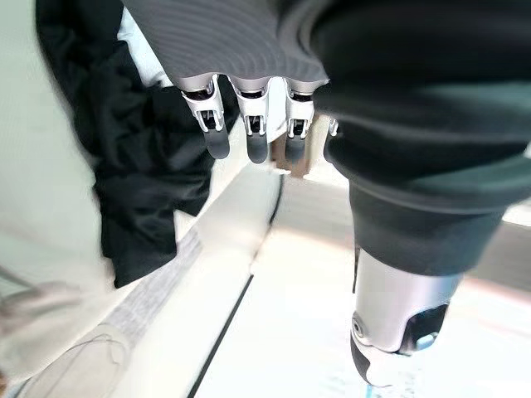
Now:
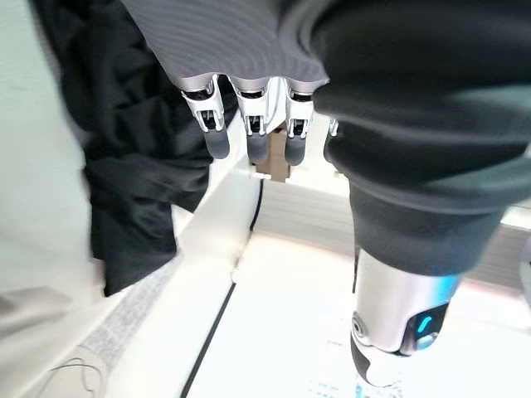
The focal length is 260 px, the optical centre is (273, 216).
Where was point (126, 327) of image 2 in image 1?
[148, 310]
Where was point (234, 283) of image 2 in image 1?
[252, 275]
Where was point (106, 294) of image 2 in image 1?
[116, 286]
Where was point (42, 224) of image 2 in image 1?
[62, 230]
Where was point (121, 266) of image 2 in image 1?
[127, 264]
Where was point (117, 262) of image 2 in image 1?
[124, 261]
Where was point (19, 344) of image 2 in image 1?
[47, 323]
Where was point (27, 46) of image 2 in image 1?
[45, 94]
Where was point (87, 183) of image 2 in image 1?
[97, 198]
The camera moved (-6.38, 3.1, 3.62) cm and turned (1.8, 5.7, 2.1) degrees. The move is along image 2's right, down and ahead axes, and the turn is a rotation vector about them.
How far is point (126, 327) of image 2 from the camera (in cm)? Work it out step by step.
Same point in image 1: (148, 310)
Lens distortion: small
Without the rotation = (148, 310) rotated by (-1.8, -5.7, -2.1) degrees = (117, 330)
Shift in x = 117 - 126 = -9 px, too small to triangulate
Depth ~ 107.9 cm
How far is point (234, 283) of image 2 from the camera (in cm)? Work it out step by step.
Same point in image 1: (252, 275)
Lens distortion: small
Without the rotation = (252, 275) rotated by (-1.8, -5.7, -2.1) degrees = (228, 286)
Shift in x = 228 - 234 = -6 px, too small to triangulate
Depth ~ 239.9 cm
